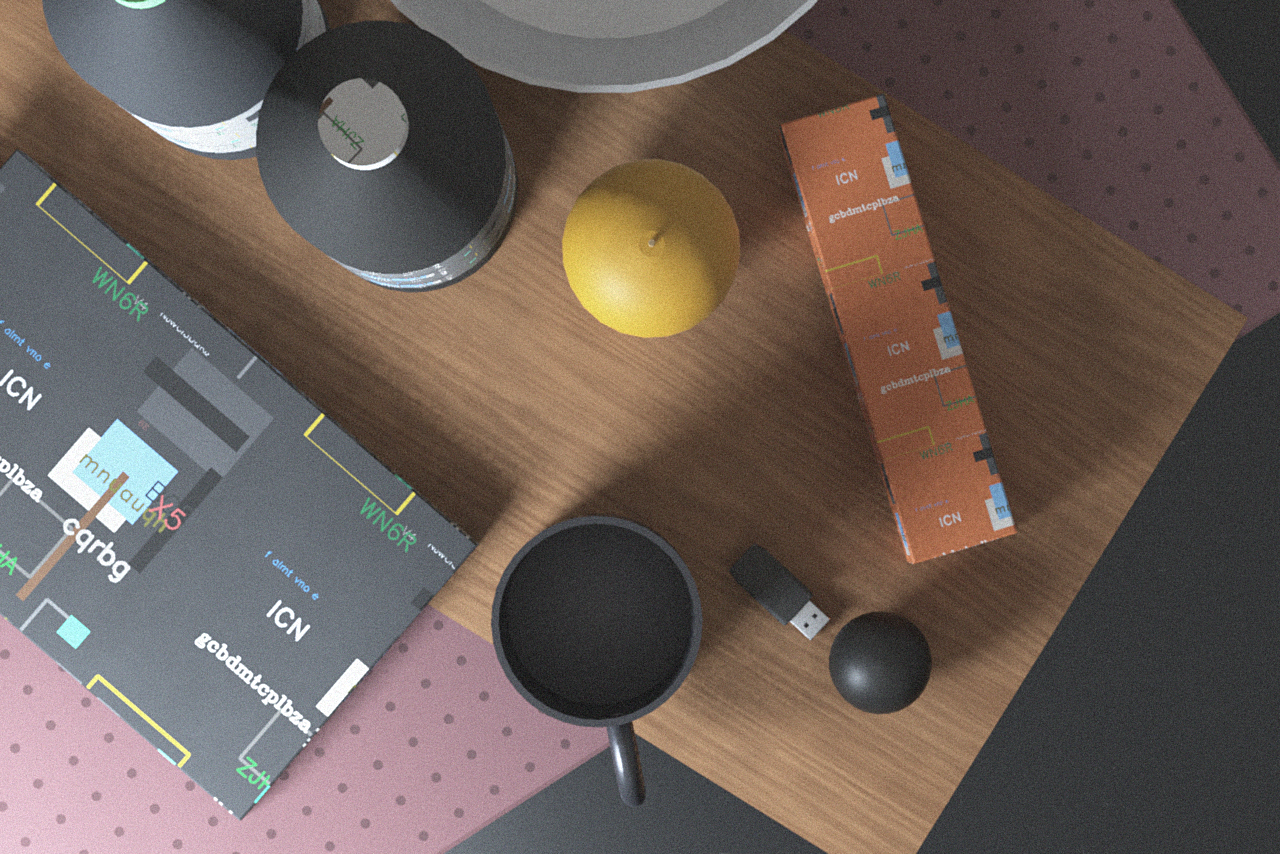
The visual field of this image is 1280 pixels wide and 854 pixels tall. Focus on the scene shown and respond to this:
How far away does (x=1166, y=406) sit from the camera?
1641 millimetres

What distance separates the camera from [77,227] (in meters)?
1.620

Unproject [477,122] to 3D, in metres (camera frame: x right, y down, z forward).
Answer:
(-0.058, -0.109, 1.396)

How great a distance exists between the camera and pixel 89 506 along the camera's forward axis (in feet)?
5.311

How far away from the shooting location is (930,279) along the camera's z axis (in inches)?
63.14

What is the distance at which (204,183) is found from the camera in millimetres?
1641

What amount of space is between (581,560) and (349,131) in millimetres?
351

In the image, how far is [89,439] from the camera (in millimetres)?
1619

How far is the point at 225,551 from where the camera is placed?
161.9 cm

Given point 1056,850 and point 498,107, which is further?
point 1056,850

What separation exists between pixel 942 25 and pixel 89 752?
472mm

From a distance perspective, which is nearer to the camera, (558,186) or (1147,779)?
(558,186)

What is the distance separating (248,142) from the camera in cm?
158.0

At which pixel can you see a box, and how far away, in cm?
(896,329), 160.3 cm

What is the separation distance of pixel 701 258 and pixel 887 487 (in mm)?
130

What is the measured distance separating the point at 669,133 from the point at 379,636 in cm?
24.4

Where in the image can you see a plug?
[778, 590]

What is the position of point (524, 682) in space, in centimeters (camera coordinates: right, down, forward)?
(-4.6, 10.2, 156.1)
